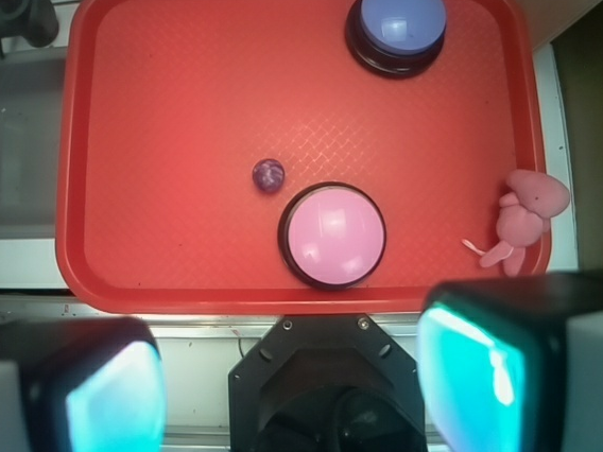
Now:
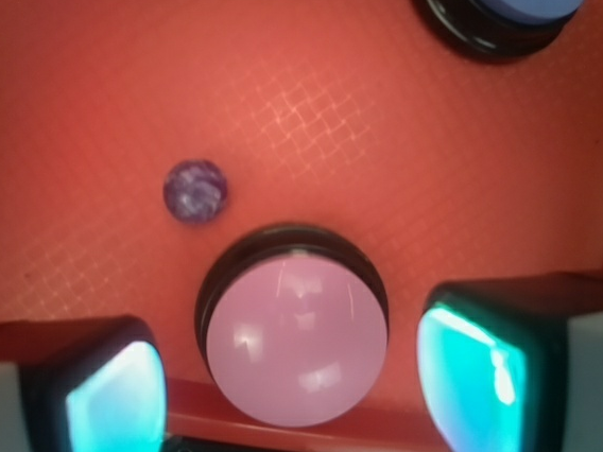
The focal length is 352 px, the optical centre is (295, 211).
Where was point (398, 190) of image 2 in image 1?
[373, 155]
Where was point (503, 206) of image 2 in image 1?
[436, 151]
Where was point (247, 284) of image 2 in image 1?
[302, 208]
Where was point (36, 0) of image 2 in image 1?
[162, 100]
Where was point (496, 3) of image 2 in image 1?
[394, 48]
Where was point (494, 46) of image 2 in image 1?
[405, 69]
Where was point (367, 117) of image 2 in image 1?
[346, 121]
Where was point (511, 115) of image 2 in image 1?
[426, 101]
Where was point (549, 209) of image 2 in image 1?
[466, 147]
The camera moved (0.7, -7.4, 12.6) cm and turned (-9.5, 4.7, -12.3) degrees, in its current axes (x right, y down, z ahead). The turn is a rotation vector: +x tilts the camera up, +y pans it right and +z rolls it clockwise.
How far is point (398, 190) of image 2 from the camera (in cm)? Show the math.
Same point in image 1: (373, 155)
Lens distortion: small
Corrected for the turn = (373, 155) rotated by (9.5, -4.7, 12.3) degrees = (362, 110)
Shift in y = 110 - 190 = -80 px
Pixels from centre = 110 - 211 = -101 px
Depth = (focal length × move down - pixels from centre × move ahead) / shift = (352 × (-7.4) - (-101) × 12.6) / (-80) = (-2604.8 - (-1272.6)) / (-80) = -1332.2 / (-80) = 16.7 cm
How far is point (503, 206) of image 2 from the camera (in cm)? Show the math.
Same point in image 1: (436, 151)
Lens distortion: too large to triangulate
Estimated depth ≈ 17.0 cm
